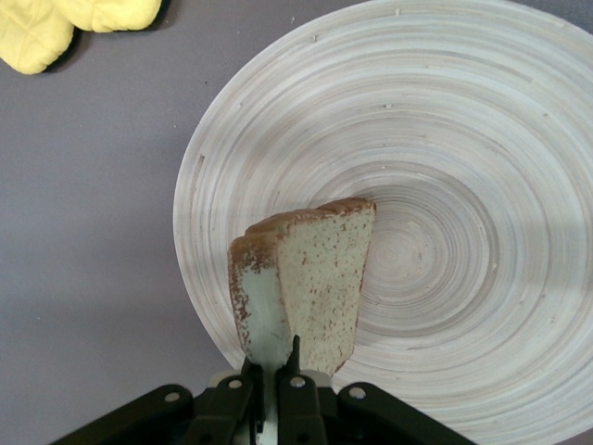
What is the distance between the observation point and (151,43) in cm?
26.7

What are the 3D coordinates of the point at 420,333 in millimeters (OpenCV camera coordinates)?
(85, 76, 249)

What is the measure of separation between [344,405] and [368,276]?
0.143 meters

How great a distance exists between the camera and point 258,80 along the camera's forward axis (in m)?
0.227

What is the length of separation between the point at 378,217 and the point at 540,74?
0.370 ft

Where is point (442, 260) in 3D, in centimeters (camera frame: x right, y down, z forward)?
(9.3, 2.3, 23.1)

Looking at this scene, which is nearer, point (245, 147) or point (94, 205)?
point (245, 147)

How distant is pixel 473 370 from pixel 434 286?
65 mm

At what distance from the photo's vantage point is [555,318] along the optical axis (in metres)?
0.213

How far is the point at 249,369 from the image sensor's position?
0.130 metres

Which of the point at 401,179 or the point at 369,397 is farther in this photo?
the point at 401,179

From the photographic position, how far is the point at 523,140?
0.193 metres

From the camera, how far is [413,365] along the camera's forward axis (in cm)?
25.5

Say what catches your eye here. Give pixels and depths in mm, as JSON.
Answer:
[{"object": "plate", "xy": [463, 167], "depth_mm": 209}, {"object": "toast", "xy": [315, 283], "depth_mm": 158}]

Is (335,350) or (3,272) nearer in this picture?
(335,350)

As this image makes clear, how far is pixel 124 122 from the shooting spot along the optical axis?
0.296m

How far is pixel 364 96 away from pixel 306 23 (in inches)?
2.13

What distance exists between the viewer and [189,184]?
0.868ft
